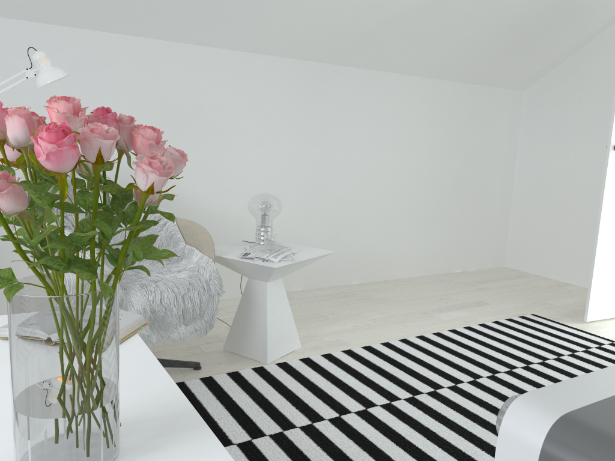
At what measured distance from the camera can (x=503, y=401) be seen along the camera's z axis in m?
2.30

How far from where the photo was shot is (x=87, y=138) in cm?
72

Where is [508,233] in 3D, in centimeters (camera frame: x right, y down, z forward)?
(189, 3, 502)

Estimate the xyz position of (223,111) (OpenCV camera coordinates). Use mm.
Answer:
(-537, -754, 3388)

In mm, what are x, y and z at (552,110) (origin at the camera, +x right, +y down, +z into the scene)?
(2104, -1035, 4579)

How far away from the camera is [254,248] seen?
264 centimetres

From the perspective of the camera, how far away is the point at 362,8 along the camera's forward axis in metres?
3.28

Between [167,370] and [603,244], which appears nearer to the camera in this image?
[167,370]

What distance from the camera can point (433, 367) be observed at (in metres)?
2.62

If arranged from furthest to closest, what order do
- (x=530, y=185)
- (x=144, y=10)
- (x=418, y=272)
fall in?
(x=530, y=185) > (x=418, y=272) > (x=144, y=10)

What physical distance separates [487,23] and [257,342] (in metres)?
2.73

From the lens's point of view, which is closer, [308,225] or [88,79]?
[88,79]

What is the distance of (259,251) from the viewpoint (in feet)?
8.49

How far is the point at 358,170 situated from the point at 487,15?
137 cm

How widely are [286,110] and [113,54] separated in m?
1.15

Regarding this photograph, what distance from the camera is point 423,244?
4.47 metres

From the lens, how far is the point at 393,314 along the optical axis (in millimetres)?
3435

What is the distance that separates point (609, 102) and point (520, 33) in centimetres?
94

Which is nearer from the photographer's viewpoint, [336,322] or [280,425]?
[280,425]

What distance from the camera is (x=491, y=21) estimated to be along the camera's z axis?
3.71 metres

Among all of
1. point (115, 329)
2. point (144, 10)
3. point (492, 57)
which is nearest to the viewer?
point (115, 329)

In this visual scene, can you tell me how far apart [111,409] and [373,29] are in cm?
317

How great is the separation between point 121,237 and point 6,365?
4.41ft
